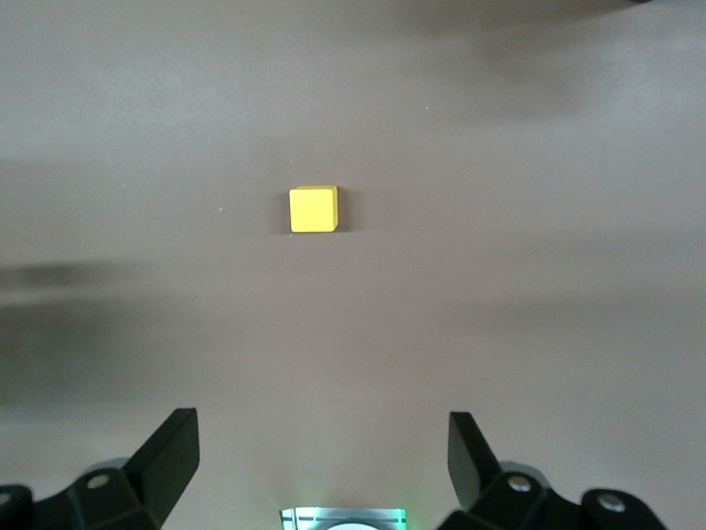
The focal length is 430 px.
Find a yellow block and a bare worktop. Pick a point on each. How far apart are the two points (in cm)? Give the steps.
Yellow block: pixel (312, 209), depth ≈ 49.0 cm
Bare worktop: pixel (528, 166), depth ≈ 50.6 cm
Gap in the image plane ≈ 26.1 cm
Depth gap = 50.6 - 49.0 = 1.6 cm
Straight-line distance = √(gap in the image plane² + depth gap²) = √(26.1² + 1.6²) = 26.1 cm
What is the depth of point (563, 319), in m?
0.554
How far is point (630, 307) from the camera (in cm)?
54.3
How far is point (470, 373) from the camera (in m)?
0.583
